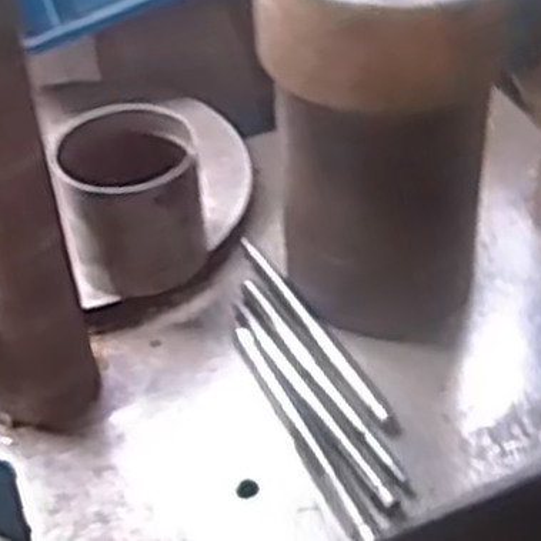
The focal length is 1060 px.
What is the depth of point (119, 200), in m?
0.658
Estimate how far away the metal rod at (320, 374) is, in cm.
67.0
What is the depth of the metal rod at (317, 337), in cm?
70.2
